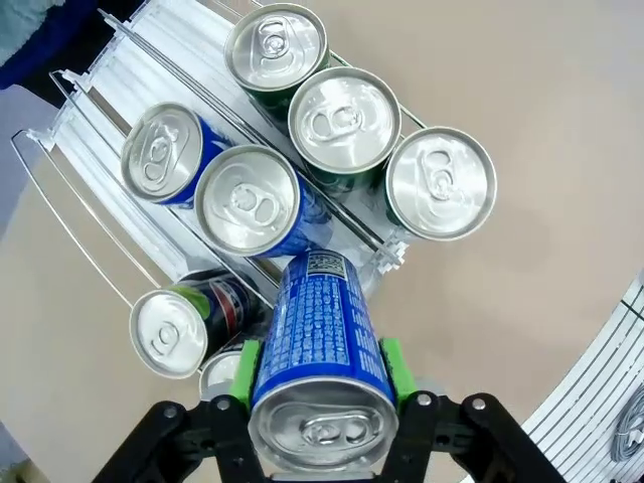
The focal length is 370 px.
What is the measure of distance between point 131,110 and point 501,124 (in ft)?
1.154

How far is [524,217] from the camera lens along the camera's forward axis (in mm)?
290

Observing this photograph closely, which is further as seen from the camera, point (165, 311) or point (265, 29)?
point (165, 311)

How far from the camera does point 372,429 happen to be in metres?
0.105

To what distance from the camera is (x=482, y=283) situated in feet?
0.971

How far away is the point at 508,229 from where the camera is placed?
29.2cm

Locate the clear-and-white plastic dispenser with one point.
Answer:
(186, 45)

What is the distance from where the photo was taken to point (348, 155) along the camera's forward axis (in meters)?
0.160

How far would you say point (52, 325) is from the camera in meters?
0.336

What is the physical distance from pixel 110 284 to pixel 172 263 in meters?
0.084

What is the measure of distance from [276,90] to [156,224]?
0.676 feet

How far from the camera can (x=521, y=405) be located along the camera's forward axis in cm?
29.8

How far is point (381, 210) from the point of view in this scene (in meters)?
0.293

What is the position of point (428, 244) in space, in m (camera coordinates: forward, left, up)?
(0.298, -0.089, 0.001)

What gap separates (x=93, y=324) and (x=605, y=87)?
1.981 feet

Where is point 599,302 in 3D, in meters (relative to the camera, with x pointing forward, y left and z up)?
(0.287, -0.278, -0.058)

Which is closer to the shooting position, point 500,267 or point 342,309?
point 342,309

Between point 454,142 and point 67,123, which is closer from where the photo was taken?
point 454,142
